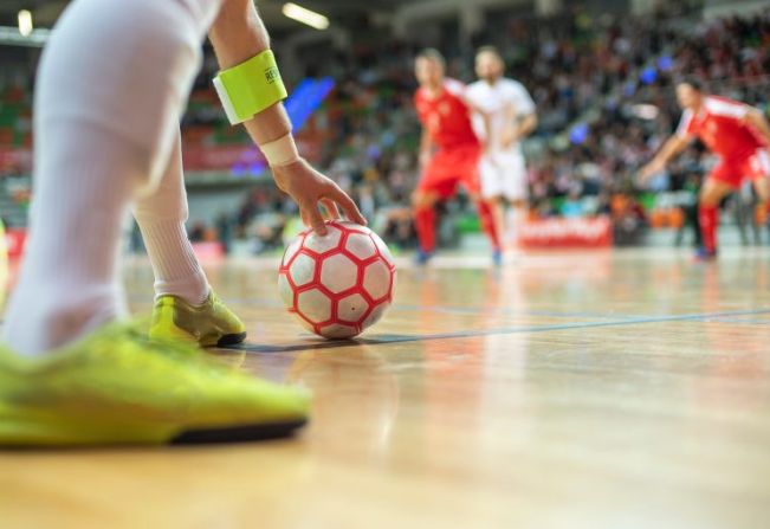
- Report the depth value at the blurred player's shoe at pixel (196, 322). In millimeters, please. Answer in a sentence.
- The depth of the blurred player's shoe at pixel (196, 322) is 2518 millimeters.
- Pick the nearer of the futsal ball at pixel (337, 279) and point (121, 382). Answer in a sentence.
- The futsal ball at pixel (337, 279) and point (121, 382) differ in depth, and the closer of them is point (121, 382).
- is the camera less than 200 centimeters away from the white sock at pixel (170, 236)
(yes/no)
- No.
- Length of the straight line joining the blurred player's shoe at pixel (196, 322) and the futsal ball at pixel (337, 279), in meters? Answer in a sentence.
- The distance of the blurred player's shoe at pixel (196, 322) from the futsal ball at pixel (337, 279) is about 0.261 meters.
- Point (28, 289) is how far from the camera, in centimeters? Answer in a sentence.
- The camera is separated from point (28, 289) by 202.9 centimeters.
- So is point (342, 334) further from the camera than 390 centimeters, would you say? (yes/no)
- No.
